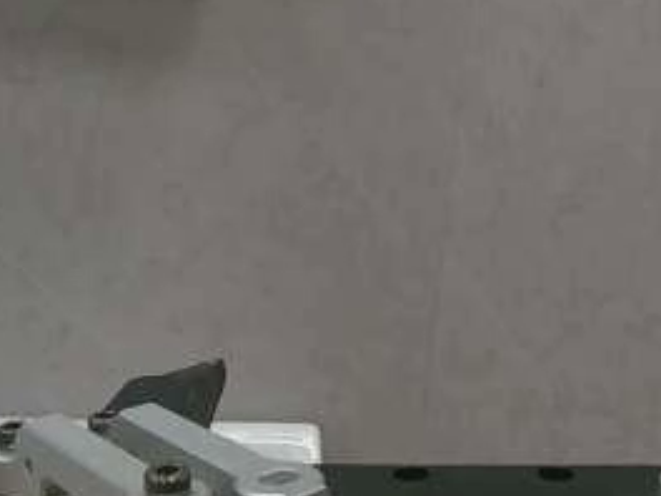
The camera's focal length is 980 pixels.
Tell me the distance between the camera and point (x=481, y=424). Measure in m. 0.760 m
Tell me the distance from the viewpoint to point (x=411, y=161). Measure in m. 0.697 m
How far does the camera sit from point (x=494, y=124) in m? 0.700 m
